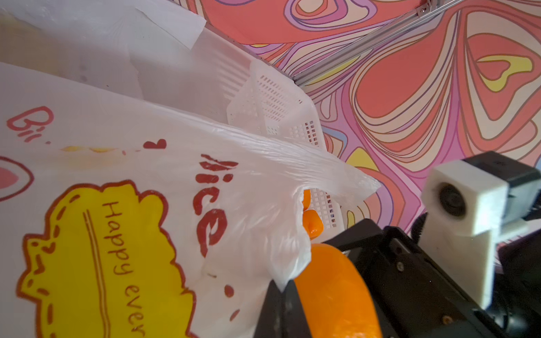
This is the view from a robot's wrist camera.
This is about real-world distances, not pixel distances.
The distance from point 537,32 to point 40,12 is 934 millimetres.
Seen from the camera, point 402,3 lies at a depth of 610 millimetres.
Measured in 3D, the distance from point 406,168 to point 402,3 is 433 millimetres.
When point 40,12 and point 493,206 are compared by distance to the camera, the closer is point 493,206.
